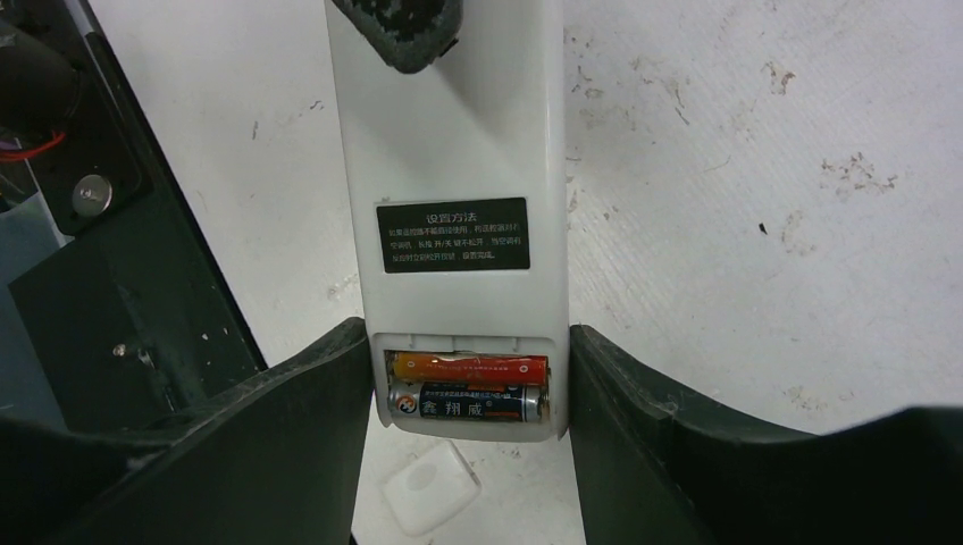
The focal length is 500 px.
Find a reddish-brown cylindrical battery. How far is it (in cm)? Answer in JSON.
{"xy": [416, 366], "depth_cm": 13.0}
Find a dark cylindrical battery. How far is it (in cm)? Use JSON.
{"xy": [429, 400], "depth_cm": 13.0}
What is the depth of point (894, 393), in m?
0.253
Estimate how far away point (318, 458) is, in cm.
9.1
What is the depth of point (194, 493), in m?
0.053
